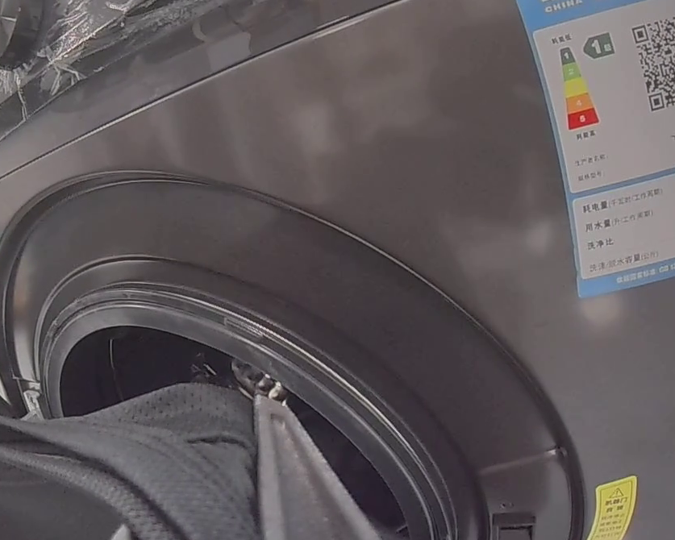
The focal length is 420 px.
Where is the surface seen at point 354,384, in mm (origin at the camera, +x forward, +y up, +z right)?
(197, -52, 9)

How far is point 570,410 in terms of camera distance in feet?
0.542

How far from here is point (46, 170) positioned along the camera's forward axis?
19.2 centimetres

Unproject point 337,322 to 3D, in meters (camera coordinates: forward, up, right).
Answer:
(0.186, -0.023, 0.000)

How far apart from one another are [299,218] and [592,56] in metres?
0.117

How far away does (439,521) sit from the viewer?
0.709 ft

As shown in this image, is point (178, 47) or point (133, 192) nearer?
point (178, 47)

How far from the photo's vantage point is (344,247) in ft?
0.541

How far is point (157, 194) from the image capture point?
0.595 feet

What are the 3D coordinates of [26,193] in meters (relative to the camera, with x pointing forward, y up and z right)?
(0.205, 0.040, -0.186)

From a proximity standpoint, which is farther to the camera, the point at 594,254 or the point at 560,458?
the point at 560,458

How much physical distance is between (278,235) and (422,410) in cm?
10.3

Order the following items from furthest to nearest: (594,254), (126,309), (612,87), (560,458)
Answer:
1. (126,309)
2. (560,458)
3. (594,254)
4. (612,87)

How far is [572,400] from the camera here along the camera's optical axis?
0.163 meters

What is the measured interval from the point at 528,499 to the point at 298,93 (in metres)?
0.211

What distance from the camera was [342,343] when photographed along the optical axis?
190 millimetres

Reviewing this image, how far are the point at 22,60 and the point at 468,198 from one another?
0.225 m

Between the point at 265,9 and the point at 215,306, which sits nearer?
the point at 265,9

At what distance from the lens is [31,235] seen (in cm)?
22.6

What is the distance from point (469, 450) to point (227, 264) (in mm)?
141

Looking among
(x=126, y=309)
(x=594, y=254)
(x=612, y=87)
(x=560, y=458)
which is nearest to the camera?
(x=612, y=87)

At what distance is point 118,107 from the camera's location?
6.37 inches

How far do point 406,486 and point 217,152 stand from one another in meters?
0.185
